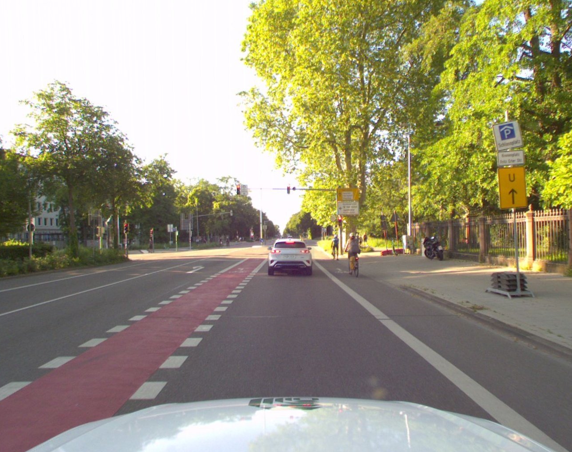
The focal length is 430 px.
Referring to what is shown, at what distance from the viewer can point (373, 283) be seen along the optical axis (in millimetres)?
14332

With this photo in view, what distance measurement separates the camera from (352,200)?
35.3 meters

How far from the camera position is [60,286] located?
15058 millimetres

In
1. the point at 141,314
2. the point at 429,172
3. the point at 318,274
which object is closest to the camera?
the point at 141,314

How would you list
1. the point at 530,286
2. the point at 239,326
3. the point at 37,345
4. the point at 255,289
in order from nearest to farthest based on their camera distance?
the point at 37,345 → the point at 239,326 → the point at 530,286 → the point at 255,289

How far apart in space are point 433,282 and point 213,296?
6636 millimetres

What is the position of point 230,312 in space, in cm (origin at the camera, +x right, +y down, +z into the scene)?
(-114, 176, 878)

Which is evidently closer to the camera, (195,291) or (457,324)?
(457,324)

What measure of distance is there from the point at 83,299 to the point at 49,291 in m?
3.33

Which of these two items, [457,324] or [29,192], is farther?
[29,192]

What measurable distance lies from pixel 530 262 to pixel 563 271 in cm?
169

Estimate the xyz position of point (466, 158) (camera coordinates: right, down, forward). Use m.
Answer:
(8.19, -3.00, 19.77)

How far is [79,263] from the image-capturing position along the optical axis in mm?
26538

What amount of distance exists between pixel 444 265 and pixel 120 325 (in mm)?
14499

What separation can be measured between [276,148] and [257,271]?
792 inches

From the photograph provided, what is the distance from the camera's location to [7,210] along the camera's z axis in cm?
3113

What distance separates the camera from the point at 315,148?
37.5m

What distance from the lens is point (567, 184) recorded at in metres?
10.4

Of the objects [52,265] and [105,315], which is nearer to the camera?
[105,315]

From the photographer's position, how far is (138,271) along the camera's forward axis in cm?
2063

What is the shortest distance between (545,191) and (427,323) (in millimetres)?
6237

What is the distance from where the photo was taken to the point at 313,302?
32.7ft

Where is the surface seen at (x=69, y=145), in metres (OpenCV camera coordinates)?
(-13.42, -4.89, 26.43)
